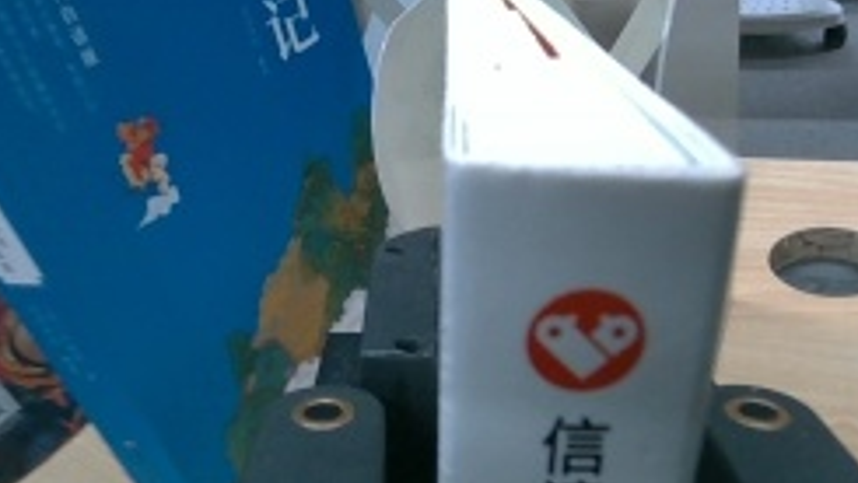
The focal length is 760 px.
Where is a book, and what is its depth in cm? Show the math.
Position in the image: (590, 183)
Edge pixels: (443, 311), (720, 315)
Size in the image = sqrt((720 - 443)^2 + (315 - 311)^2) = 277 px
Real size ≈ 1.8 cm
Depth = focal length * real size / size in the image = 760 * 1.8 / 277 = 4.9 cm
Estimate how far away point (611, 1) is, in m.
1.494
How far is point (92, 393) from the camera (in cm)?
25.2
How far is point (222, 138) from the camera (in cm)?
27.6
